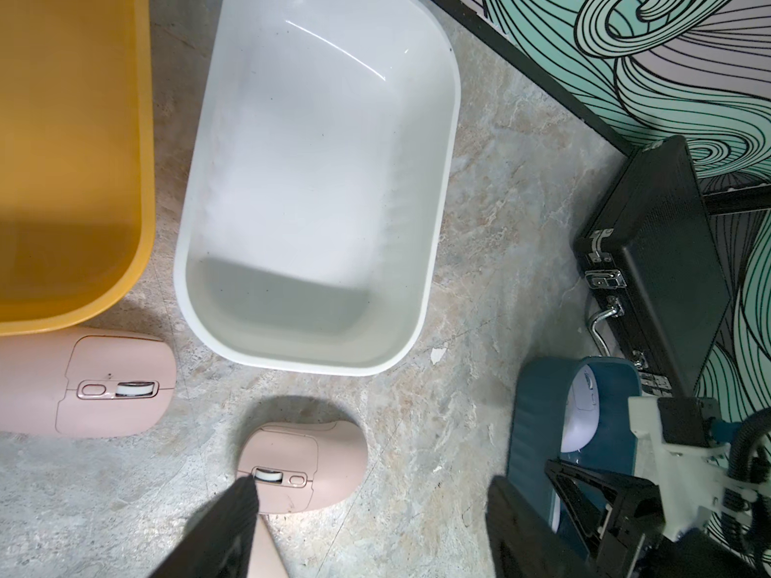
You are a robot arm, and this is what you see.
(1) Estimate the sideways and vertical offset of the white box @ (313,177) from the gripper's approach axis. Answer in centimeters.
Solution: 4.5 cm left / 5.1 cm up.
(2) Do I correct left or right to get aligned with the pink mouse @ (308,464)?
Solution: Left.
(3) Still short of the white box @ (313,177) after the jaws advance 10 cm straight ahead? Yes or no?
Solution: Yes.
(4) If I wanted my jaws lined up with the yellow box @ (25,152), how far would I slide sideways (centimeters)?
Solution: 19.2 cm left.
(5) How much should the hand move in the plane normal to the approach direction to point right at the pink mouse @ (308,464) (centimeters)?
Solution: 4.5 cm left / 11.8 cm down.
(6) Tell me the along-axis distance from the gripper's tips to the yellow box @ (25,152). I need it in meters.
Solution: Roughly 0.137 m.
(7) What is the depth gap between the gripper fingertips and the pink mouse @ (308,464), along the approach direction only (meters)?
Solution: Roughly 0.100 m.
